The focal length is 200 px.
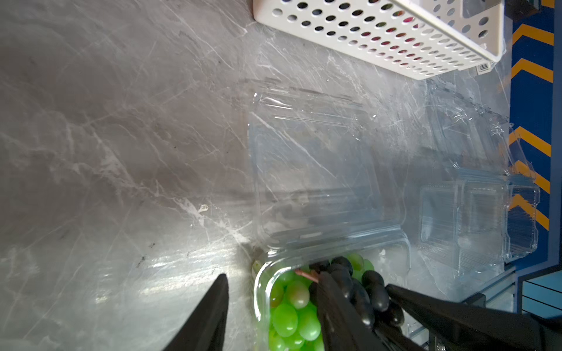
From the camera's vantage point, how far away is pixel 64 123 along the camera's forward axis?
12.6 centimetres

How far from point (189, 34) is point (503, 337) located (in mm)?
291

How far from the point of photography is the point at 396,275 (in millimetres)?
283

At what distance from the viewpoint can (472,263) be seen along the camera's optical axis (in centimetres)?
39.4

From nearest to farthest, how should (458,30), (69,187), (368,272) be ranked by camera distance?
(69,187) < (368,272) < (458,30)

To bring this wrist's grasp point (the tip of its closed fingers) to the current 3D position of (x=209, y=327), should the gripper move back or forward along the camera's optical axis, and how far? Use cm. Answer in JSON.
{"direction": "back", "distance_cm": 3.0}

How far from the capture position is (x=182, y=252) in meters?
0.16

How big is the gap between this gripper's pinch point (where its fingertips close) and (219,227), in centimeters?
9.0

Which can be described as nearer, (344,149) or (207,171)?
(207,171)

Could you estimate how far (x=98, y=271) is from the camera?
13.5cm

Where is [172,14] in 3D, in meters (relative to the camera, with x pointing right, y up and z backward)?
(-0.078, 0.115, -0.152)

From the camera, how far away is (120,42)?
138 mm

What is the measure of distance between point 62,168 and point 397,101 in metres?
0.36

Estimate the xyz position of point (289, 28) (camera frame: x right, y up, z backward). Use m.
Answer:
(0.014, 0.127, -0.186)

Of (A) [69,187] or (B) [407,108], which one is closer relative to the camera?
(A) [69,187]

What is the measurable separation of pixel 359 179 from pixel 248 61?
0.589ft

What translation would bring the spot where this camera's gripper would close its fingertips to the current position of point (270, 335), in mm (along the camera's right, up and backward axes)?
(-3, -74, -64)

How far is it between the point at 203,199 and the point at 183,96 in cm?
7.9

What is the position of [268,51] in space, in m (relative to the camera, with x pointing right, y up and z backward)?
(-0.006, 0.108, -0.188)

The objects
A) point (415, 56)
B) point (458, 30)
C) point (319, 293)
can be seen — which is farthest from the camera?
point (458, 30)

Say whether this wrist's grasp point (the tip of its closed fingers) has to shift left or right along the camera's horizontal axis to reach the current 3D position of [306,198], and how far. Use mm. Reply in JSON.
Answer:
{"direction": "right", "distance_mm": 34}

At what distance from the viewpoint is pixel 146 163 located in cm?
14.6

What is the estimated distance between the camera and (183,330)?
0.06 meters

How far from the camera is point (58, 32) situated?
0.12 metres

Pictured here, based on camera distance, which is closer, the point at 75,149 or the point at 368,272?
the point at 75,149

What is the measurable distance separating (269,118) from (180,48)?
0.09 meters

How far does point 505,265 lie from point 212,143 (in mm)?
720
